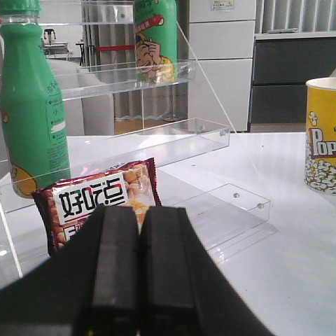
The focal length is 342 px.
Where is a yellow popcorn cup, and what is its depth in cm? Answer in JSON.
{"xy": [329, 140], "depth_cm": 54.0}
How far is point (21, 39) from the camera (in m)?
0.335
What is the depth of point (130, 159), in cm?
42.6
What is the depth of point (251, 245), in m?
0.449
